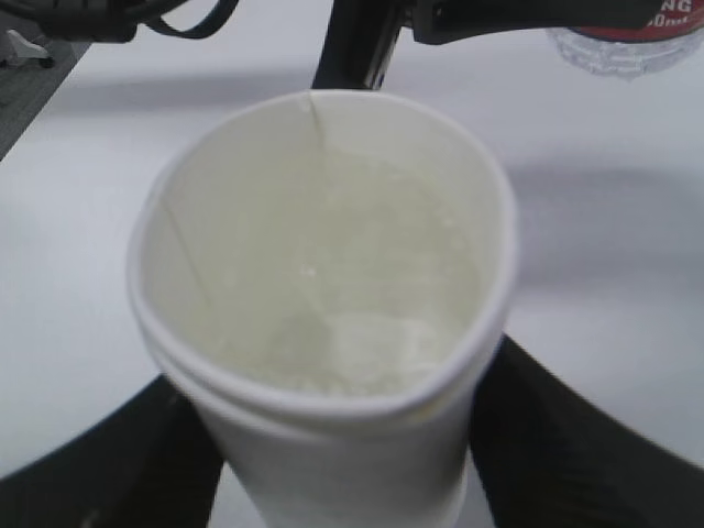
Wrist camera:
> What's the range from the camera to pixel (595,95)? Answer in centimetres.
~40.3 cm
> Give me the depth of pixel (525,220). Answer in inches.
~11.8 in
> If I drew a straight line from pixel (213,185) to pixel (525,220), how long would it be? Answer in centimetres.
~22.3 cm
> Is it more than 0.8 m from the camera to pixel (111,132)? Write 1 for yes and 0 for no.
0
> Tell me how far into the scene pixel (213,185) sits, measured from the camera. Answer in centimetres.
~11.4 cm
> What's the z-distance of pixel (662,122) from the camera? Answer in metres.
~0.367 m
